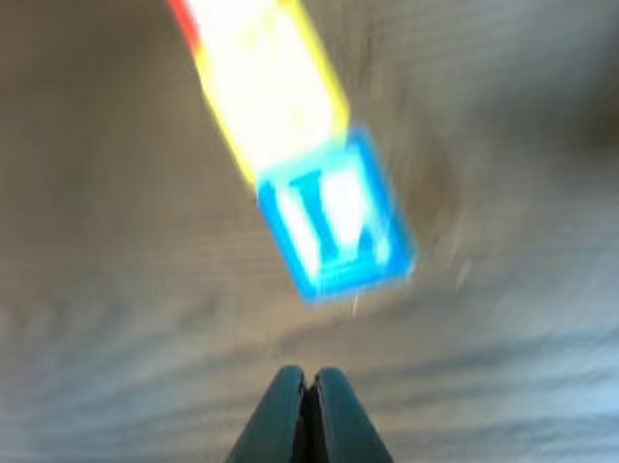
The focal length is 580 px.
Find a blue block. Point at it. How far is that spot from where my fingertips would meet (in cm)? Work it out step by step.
Where the fingertips would meet: at (305, 399), depth ≈ 9.5 cm
Blue block: at (331, 207), depth ≈ 12.1 cm
Ahead = object depth − fingertip depth = 12.1 − 9.5 = 2.6 cm
Right of the fingertips ≈ 0.5 cm
Down from the fingertips ≈ -3.0 cm
Straight-line distance = √(ahead² + right² + down²) = √(2.6² + 0.5² + (-3.0)²) = 4.0 cm
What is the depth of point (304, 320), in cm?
17.1
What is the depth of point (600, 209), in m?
0.124
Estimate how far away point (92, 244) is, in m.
0.209
